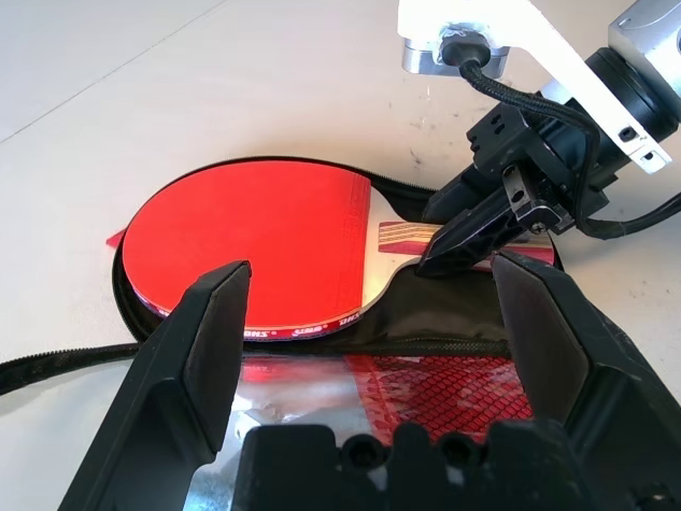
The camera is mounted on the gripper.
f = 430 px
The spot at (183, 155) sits 351 mm from the camera.
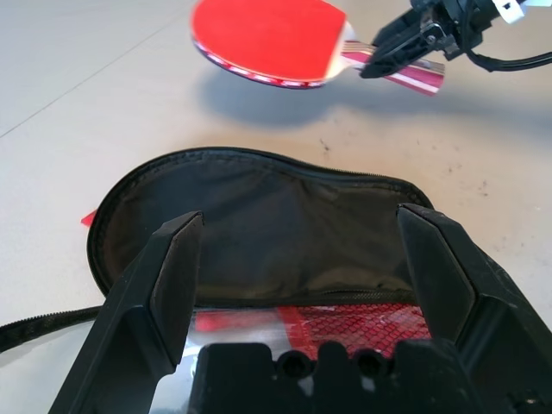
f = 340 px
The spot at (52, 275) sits 253 mm from the camera.
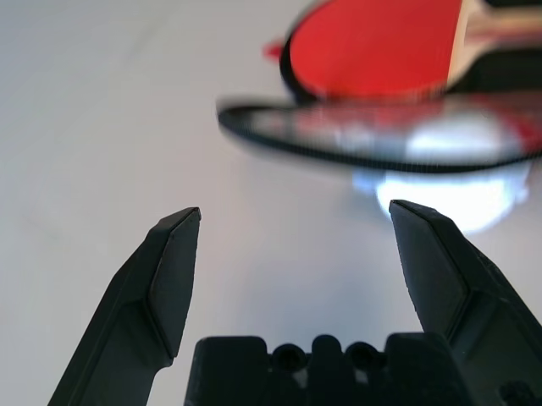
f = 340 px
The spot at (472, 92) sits 256 mm from the camera.
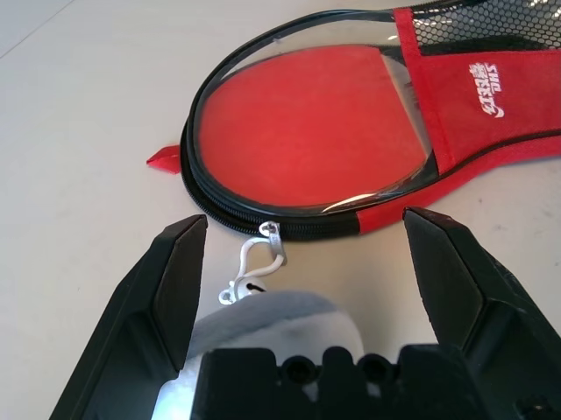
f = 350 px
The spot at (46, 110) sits 305 mm from the camera.
